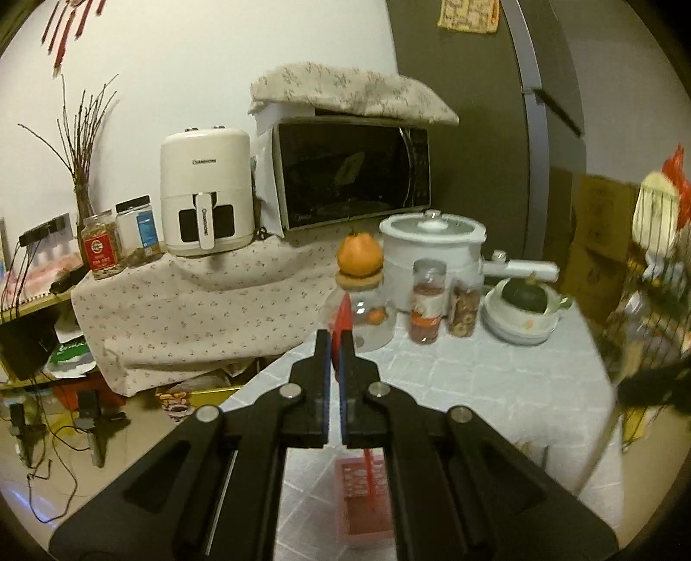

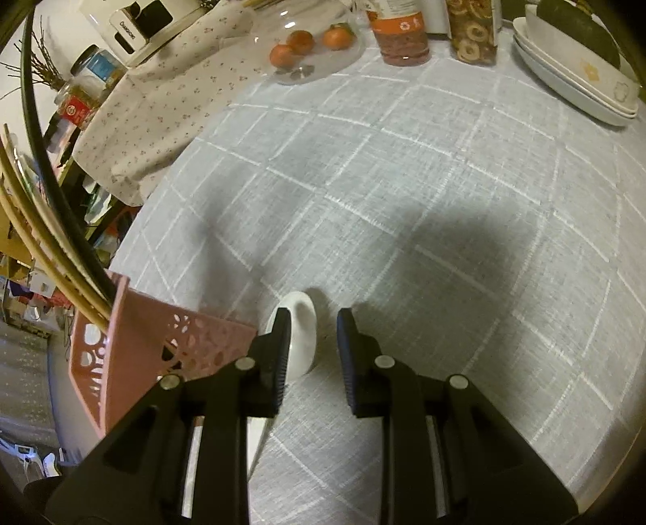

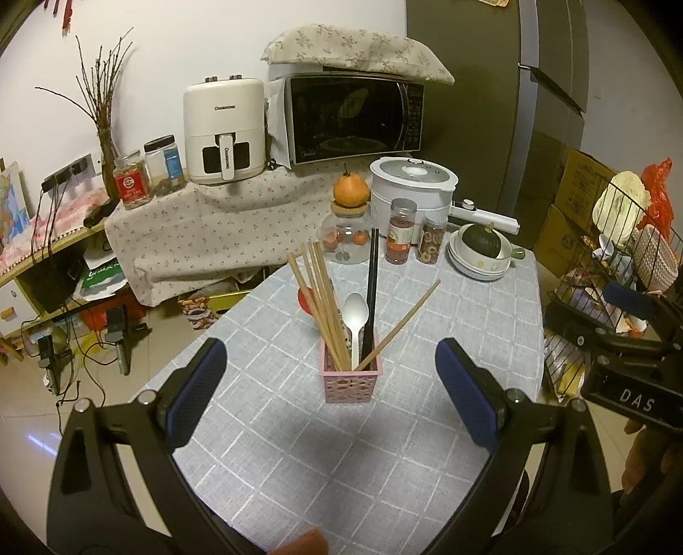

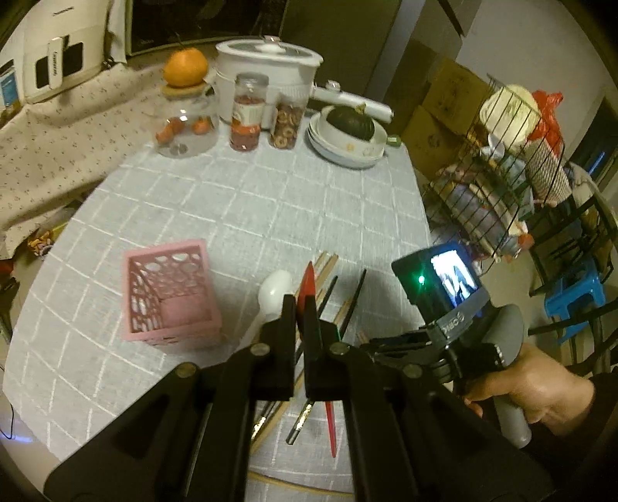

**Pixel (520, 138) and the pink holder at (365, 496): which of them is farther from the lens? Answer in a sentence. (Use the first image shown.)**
Pixel (520, 138) sits farther back.

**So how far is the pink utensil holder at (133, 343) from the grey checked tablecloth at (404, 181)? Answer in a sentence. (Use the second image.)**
The distance is about 0.173 metres.

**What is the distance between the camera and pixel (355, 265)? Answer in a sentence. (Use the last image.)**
Pixel (355, 265) sits about 0.337 metres away.

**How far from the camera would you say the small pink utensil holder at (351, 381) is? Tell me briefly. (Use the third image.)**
Maybe 0.316 metres.

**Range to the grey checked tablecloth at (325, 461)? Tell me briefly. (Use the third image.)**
0.288 metres or so.

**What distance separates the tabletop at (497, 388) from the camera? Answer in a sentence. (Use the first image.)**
I'd say 0.327 metres.

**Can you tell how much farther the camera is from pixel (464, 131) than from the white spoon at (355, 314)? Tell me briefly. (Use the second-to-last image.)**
0.422 metres.

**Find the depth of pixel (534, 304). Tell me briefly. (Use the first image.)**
About 0.376 metres.

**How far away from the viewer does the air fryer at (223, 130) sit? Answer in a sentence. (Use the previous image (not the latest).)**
It's about 0.565 metres away.

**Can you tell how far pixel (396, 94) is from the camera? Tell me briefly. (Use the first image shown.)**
Maybe 0.571 metres.

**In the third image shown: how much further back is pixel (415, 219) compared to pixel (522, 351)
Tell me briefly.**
By about 0.200 metres.

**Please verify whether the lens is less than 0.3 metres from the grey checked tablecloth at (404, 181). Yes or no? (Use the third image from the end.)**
yes

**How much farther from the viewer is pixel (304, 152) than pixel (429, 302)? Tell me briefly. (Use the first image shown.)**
Something like 0.111 metres.

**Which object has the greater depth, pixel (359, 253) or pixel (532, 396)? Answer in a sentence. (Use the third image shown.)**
Pixel (359, 253), it's more distant.

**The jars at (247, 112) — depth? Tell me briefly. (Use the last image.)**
Close to 0.357 metres.

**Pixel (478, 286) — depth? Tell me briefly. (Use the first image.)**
Looks like 0.429 metres.

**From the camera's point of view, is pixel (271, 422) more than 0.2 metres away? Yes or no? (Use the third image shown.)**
yes

